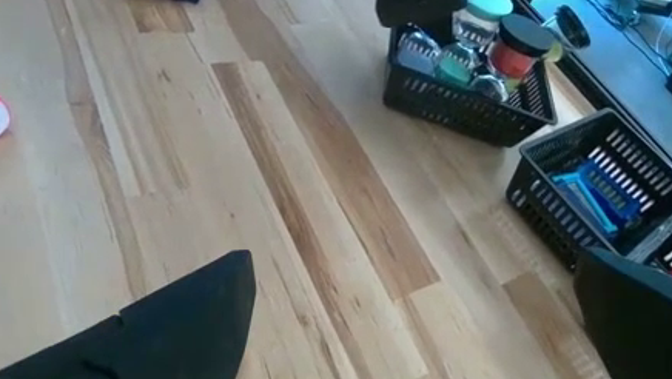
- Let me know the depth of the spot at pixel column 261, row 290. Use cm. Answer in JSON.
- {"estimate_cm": 30.3}
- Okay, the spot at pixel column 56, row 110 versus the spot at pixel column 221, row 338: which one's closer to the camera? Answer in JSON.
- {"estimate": "spot at pixel column 221, row 338"}
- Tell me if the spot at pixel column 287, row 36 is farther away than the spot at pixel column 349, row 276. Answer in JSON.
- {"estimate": true}
